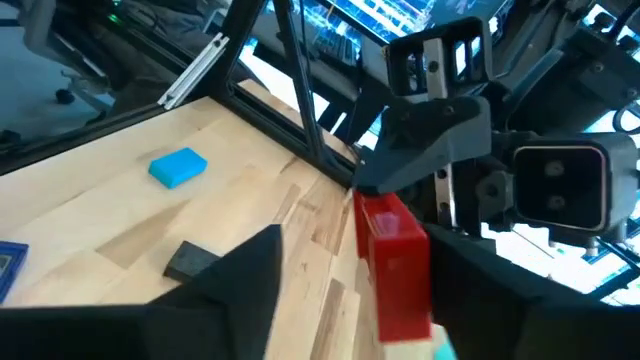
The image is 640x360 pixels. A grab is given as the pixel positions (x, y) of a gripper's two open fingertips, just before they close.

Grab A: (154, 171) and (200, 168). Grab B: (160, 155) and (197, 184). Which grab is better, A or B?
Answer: B

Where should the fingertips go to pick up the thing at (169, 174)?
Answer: [[161, 155], [197, 184]]

